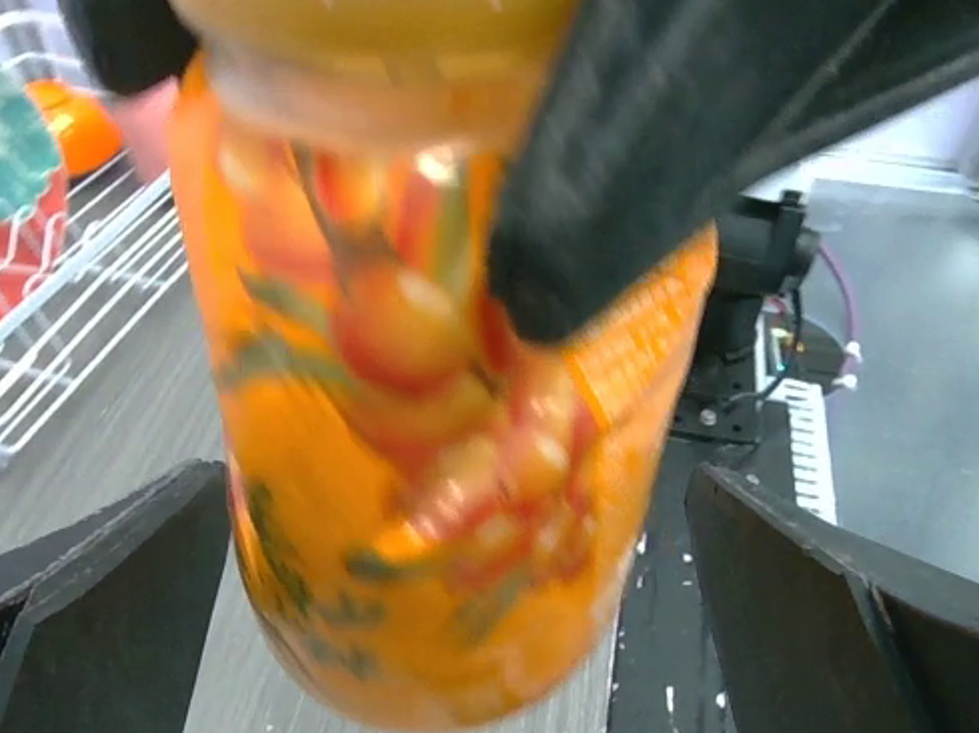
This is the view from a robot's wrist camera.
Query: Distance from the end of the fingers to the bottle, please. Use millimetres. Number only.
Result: 81
